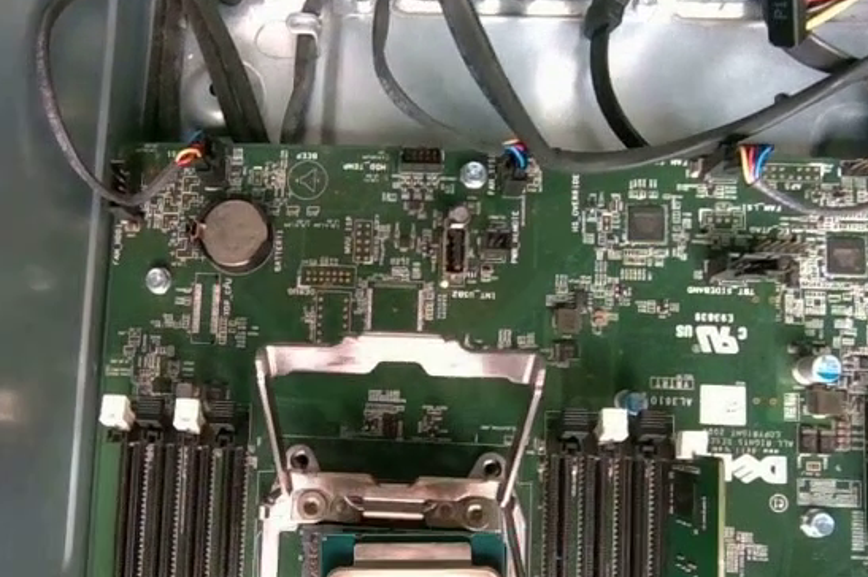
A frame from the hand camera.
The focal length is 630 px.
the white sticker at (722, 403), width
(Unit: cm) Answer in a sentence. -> Side to side, the width of the white sticker at (722, 403) is about 1.3 cm.
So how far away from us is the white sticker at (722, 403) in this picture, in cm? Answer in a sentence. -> In camera coordinates, the white sticker at (722, 403) has a depth of 18.1 cm.
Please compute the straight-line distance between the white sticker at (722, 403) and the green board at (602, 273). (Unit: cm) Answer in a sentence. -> As the crow flies, the white sticker at (722, 403) to the green board at (602, 273) is 5.1 cm.
